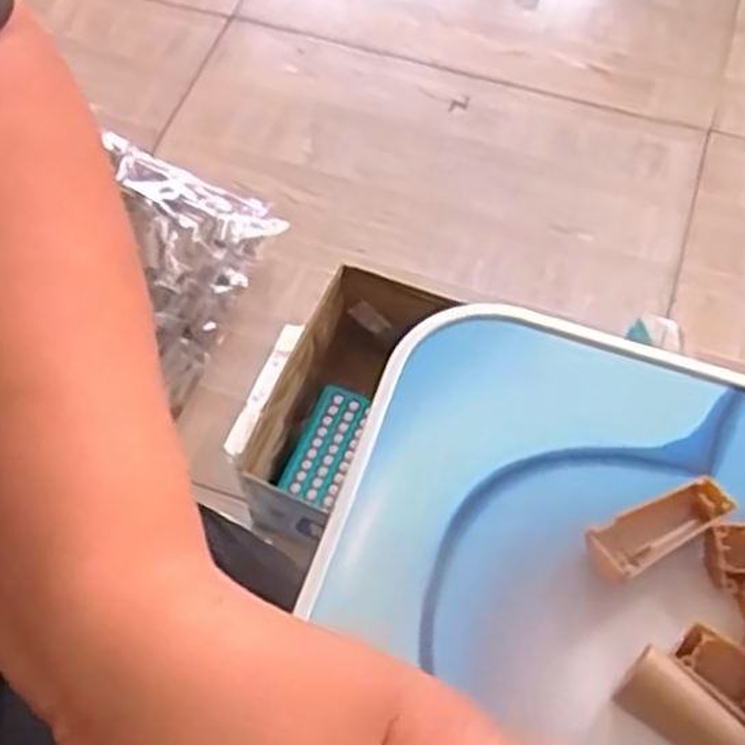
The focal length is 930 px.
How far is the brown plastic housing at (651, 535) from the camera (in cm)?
31.0
